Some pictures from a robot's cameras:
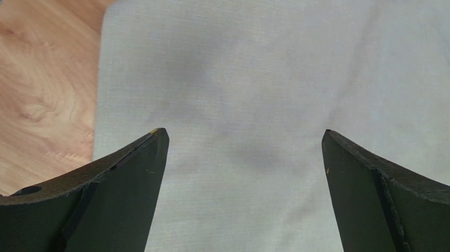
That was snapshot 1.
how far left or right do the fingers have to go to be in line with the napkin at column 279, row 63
3.2 cm to the right
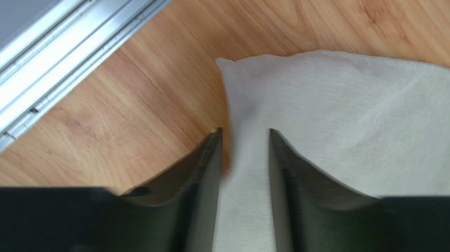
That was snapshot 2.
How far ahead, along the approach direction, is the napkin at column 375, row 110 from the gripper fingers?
roughly 7.2 cm
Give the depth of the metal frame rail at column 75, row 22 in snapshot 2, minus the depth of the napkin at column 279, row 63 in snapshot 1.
-7.1 cm
